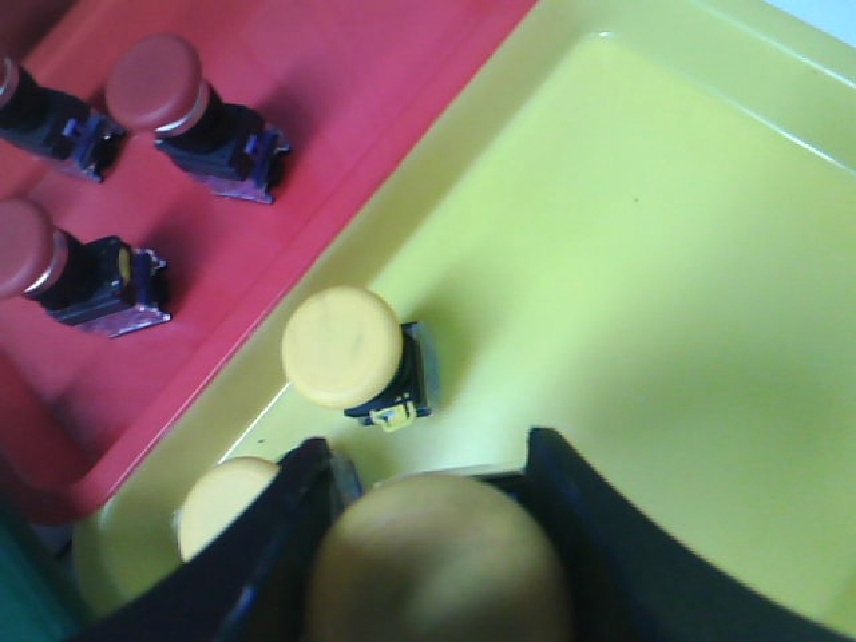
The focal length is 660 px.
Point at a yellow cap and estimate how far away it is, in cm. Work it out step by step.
Location: (343, 340)
Edge pixels: (342, 286), (342, 408)
Size in pixels = 408 - 286 = 122 px
Physical size ≈ 3.7 cm
Distance = focal length × physical size / size in pixels = 660 × 3.7 / 122 = 20.0 cm
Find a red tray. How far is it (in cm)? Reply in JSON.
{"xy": [355, 76], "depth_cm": 30.8}
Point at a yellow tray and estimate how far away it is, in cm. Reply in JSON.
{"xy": [617, 237], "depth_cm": 26.2}
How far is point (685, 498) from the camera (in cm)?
23.3
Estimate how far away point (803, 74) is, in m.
0.235
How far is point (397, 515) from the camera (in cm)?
9.4
